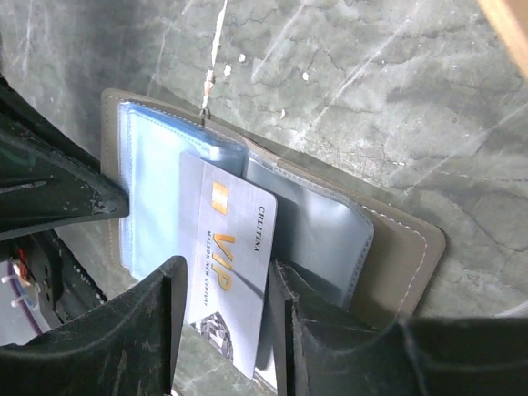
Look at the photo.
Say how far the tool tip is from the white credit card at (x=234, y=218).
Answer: 1.8 cm
